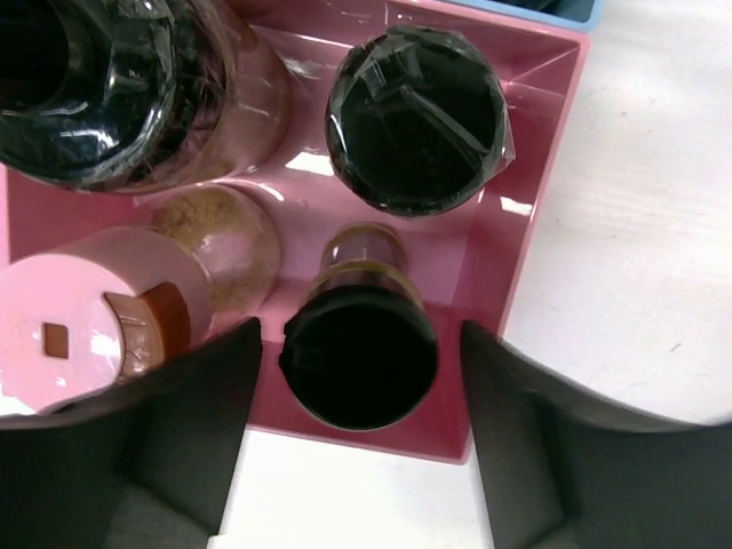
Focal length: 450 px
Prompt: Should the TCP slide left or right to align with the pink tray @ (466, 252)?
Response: To bring the tool in line with the pink tray, nudge it right.

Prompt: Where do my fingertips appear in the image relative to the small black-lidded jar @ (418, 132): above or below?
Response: The fingertips appear below the small black-lidded jar @ (418, 132) in the image.

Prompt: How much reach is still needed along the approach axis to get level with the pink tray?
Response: The gripper's remaining advance to be level with the pink tray is 2.5 in.

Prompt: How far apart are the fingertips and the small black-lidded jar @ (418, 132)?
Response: Distance from the claw tips to the small black-lidded jar @ (418, 132) is estimated at 2.9 in.

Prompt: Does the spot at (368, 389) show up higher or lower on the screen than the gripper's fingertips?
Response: The spot at (368, 389) is lower in the picture.

